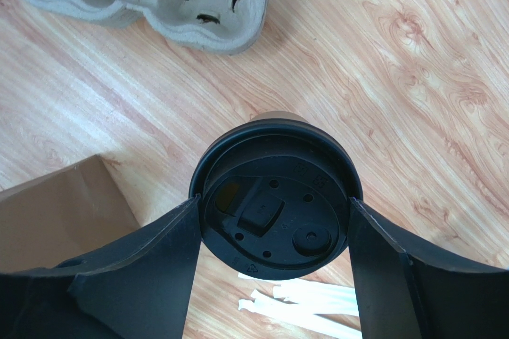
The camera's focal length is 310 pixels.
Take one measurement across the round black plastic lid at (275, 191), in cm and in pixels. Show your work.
Actual size ≈ 8.0 cm
Endpoints: (255, 121), (300, 276)
Apparent size = √((300 − 255)² + (276 − 121)²) = 161 px
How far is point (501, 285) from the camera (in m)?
0.046
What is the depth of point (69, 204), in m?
0.288
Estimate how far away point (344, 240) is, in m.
0.147
